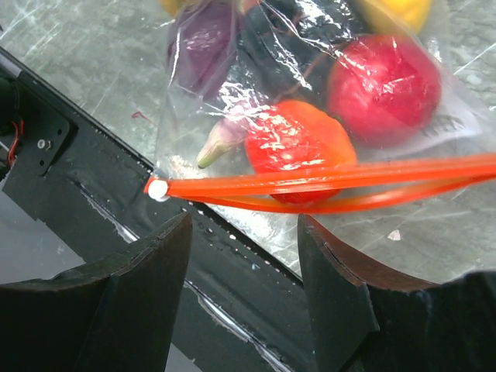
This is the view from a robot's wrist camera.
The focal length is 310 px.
<question>how far do the fingers have to go forward to get to the orange-red zip strip
Answer in cm. Roughly is fine.</question>
<answer>3 cm</answer>
<question>Is the white slider further left than the gripper is?</question>
<answer>yes</answer>
<question>Check whether the red tomato sits less than 8 cm away from the jaw tips.</question>
<answer>no</answer>
<question>Moving forward 4 cm along where it's aimed, does the hand stay short of the white slider?</question>
<answer>yes</answer>
<question>Is the target, the orange-red zip strip, left or right of where the fingers are?</question>
<answer>right</answer>
